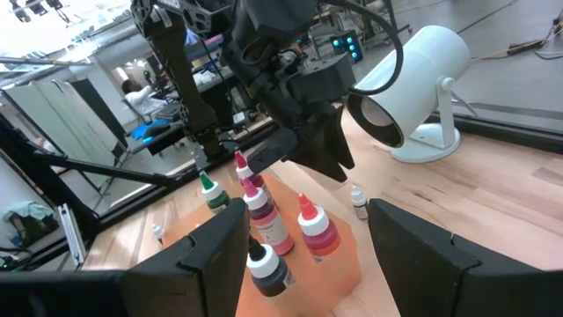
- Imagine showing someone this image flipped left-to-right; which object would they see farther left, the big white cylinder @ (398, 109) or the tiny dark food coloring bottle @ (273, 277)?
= the big white cylinder
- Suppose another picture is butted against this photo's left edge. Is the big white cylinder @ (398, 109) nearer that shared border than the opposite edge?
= no
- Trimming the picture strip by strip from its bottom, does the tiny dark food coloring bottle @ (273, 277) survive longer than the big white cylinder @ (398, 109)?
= no
